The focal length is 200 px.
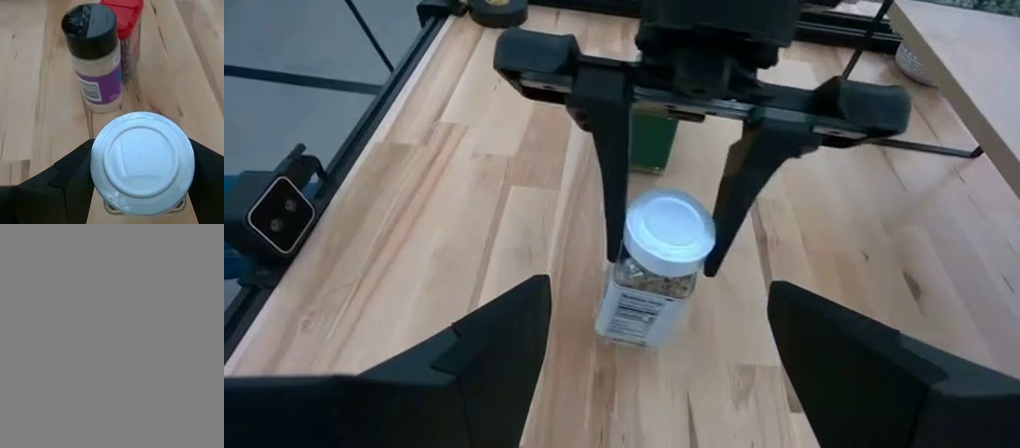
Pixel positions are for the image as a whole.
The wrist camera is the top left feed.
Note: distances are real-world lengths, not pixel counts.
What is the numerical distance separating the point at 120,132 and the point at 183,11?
321mm

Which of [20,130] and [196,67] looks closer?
[20,130]

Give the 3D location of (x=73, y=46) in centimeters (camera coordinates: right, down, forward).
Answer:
(-3.0, -5.2, 16.3)

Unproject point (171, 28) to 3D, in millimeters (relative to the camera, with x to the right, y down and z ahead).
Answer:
(94, -131, 313)

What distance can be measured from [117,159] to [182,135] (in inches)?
1.18

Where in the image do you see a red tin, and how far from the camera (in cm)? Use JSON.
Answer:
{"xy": [128, 25], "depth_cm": 20.0}

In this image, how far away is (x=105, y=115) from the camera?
0.244 metres

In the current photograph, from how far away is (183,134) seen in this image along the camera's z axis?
0.282ft

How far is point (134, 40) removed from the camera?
8.77 inches

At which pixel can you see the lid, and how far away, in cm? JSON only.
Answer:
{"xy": [142, 163], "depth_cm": 8.2}

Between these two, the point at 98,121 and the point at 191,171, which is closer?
the point at 191,171

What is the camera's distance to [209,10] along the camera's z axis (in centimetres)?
32.8

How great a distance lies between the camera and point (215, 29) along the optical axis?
30.5cm

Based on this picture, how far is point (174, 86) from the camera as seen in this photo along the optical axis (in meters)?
0.258

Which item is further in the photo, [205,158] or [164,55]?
[164,55]

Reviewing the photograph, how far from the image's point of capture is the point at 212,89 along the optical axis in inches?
9.85

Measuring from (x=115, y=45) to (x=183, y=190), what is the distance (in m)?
0.133

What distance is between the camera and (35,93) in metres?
0.269

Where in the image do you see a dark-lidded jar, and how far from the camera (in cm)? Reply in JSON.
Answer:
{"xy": [94, 59], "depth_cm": 17.1}

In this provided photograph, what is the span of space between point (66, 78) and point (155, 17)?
7.16 inches
